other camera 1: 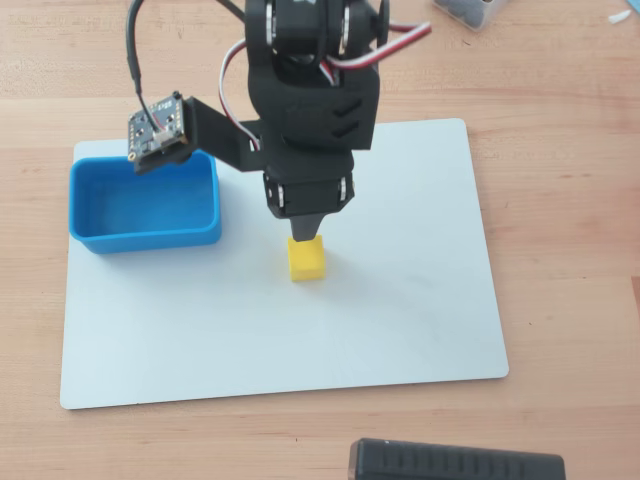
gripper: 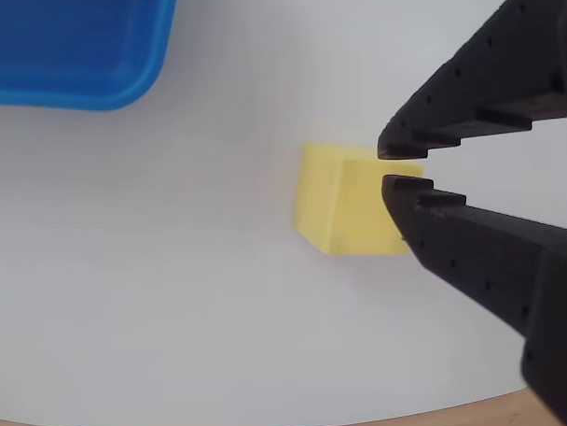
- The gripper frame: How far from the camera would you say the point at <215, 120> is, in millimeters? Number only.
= 179
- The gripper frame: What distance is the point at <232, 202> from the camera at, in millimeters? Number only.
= 184
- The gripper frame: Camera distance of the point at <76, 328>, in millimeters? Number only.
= 169
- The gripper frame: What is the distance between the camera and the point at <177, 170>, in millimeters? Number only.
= 177
